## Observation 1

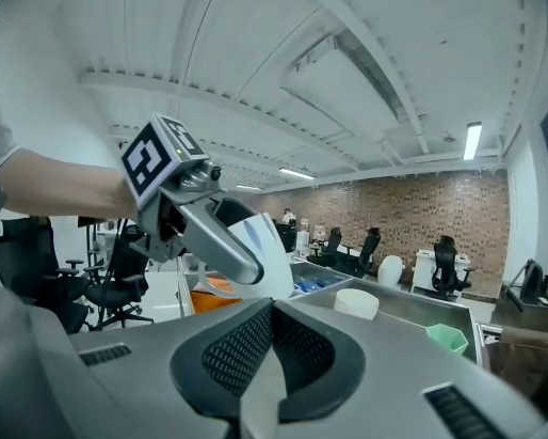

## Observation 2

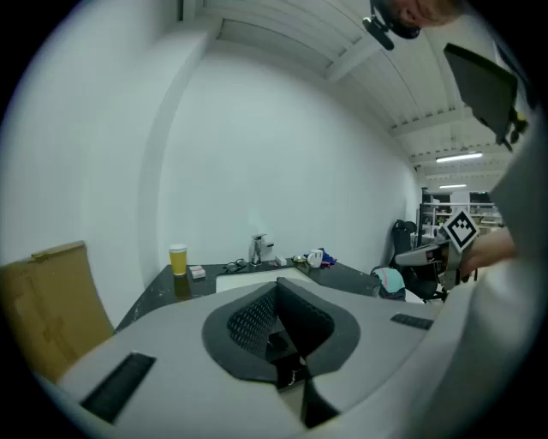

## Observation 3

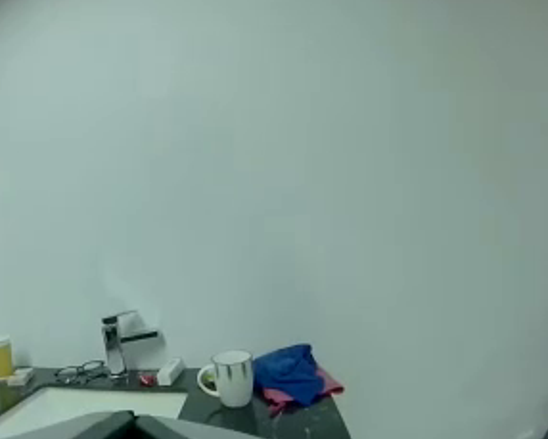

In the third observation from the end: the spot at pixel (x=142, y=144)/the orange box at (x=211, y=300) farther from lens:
The orange box at (x=211, y=300).
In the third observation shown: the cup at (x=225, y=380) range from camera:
0.47 m.
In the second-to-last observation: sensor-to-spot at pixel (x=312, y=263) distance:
0.68 m.
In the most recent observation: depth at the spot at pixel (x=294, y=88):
0.77 m.
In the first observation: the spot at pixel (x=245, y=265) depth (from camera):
0.13 m.
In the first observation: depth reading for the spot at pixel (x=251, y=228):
0.15 m.
